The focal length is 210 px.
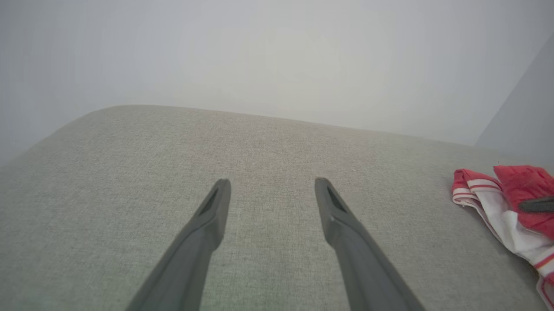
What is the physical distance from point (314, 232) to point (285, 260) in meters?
0.039

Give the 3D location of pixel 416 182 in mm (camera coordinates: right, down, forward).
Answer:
(182, 46, 274)

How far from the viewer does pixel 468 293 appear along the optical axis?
0.546ft

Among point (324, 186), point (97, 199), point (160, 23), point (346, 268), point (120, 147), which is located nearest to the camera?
point (346, 268)

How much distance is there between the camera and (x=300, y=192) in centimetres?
23.5

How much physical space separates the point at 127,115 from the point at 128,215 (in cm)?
24.7

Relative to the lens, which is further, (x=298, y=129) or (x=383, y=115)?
(x=383, y=115)

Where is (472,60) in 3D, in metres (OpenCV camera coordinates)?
(0.507, -0.228, 0.525)

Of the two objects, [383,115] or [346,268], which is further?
[383,115]

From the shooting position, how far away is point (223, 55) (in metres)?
0.513

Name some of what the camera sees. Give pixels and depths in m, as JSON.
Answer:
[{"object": "pale wall", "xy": [277, 52], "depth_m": 0.510}]

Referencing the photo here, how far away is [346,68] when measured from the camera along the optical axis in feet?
1.749

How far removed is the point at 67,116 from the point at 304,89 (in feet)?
2.288

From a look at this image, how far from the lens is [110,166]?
247 mm

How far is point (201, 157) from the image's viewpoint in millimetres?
275

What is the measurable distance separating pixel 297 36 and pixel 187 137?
354 millimetres

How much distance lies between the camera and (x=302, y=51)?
0.510 metres

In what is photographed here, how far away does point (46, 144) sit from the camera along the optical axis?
0.286m
